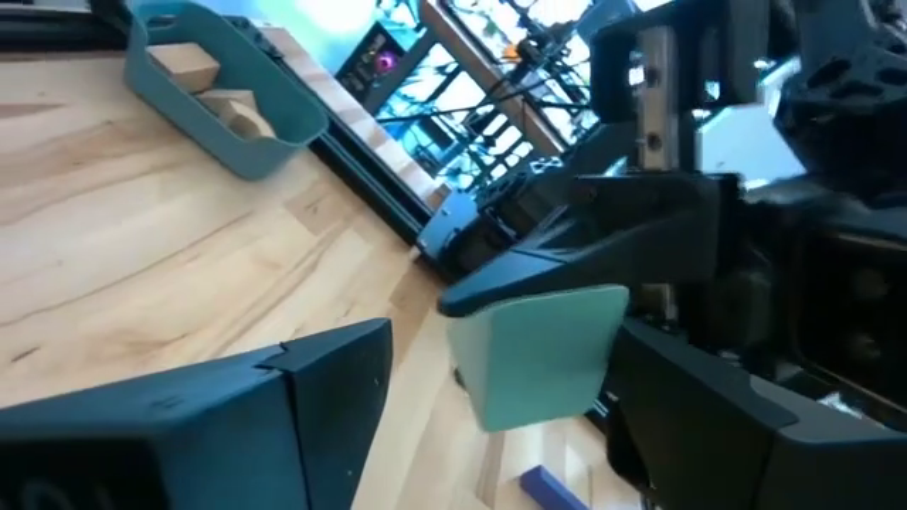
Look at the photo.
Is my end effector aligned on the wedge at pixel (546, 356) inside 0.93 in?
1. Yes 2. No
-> 1.
